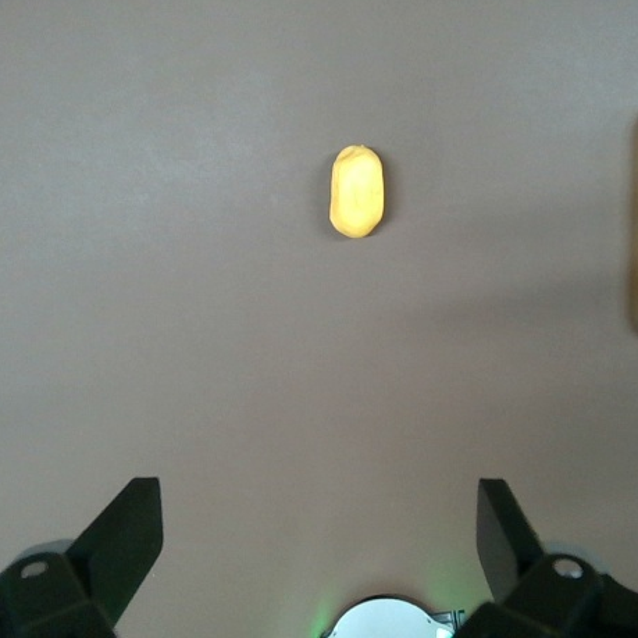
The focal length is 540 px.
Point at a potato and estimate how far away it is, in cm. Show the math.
Pixel: (360, 192)
Edges: (357, 145), (357, 238)
Size in the image = 238 - 145 = 93 px
Actual size ~ 9.2 cm
Depth = focal length * actual size / size in the image = 540 * 9.2 / 93 = 53.4 cm
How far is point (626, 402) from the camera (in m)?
0.625
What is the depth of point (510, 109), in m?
0.562
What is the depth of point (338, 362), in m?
0.623
